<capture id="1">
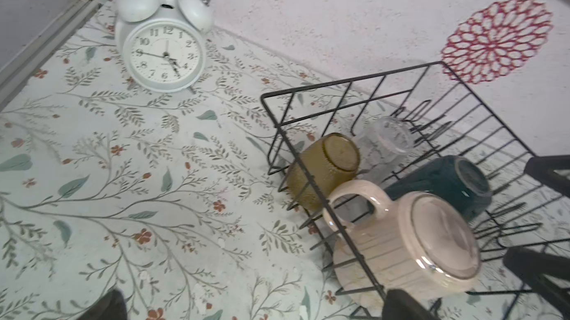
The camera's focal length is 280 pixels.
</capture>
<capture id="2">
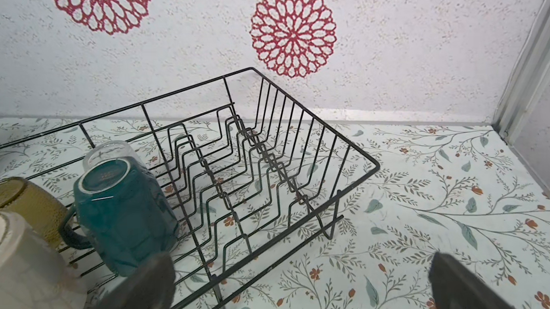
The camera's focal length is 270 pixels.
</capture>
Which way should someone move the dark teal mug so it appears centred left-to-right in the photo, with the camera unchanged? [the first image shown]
left

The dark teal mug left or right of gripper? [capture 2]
left

